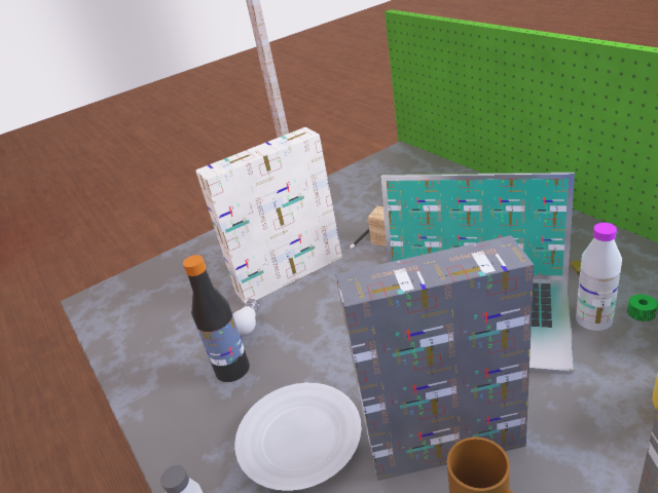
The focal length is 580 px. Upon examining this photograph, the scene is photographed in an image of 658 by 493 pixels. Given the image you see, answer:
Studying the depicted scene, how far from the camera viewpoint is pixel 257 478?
0.791m

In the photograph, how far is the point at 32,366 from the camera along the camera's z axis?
2148mm

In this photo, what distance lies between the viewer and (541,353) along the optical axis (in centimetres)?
89.3

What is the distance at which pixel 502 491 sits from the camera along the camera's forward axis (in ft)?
2.094

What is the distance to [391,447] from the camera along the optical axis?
29.14 inches

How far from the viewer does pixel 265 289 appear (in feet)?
3.736

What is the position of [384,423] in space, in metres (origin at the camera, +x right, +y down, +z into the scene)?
(0.068, 0.218, 0.713)

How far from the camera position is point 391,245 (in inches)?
43.05

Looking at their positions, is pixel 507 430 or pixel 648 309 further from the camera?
pixel 648 309

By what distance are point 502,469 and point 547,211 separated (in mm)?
470

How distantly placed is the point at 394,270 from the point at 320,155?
1.590 feet

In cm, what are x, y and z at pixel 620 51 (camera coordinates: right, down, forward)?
(49.2, -32.9, 98.0)

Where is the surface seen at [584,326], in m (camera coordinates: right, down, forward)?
(0.412, 0.129, 0.937)

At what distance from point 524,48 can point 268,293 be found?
695 millimetres

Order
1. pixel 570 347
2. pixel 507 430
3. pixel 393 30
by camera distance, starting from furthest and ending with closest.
1. pixel 393 30
2. pixel 570 347
3. pixel 507 430

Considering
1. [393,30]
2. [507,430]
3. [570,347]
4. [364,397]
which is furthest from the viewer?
[393,30]

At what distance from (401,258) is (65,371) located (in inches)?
60.50

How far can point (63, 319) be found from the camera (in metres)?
2.354

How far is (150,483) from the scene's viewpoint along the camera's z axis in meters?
0.831

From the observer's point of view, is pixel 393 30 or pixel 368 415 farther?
pixel 393 30

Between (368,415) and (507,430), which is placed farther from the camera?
(507,430)

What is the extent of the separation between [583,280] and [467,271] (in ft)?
1.227

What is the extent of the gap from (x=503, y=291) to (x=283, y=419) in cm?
42.2
